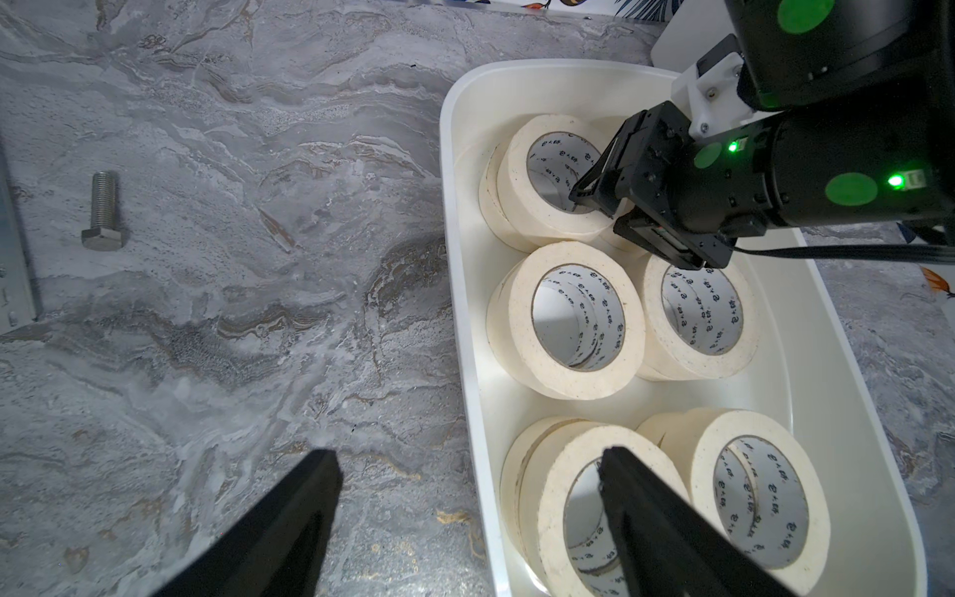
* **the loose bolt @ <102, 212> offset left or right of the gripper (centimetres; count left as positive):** 29.9
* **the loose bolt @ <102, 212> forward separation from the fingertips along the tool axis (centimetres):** 20.3
